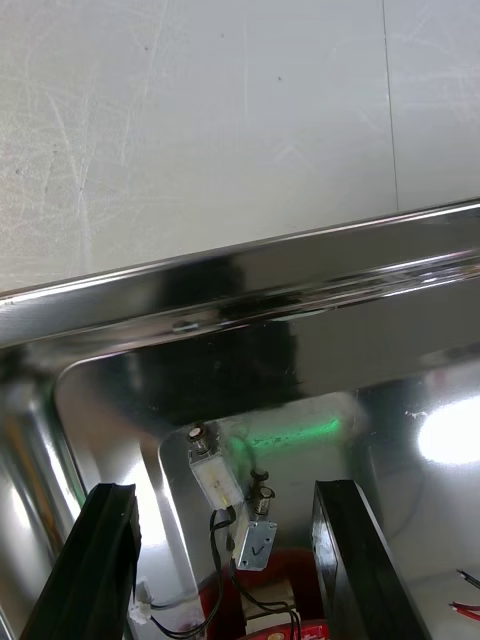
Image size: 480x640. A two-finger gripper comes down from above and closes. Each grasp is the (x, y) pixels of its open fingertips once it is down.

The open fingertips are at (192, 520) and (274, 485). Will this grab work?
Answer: No

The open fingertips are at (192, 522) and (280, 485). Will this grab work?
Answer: No

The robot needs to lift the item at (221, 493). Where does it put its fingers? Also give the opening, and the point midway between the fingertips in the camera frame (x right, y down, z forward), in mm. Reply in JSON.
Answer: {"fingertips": [[172, 489], [261, 448]], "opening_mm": 34, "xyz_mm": [-5, 54, 134]}

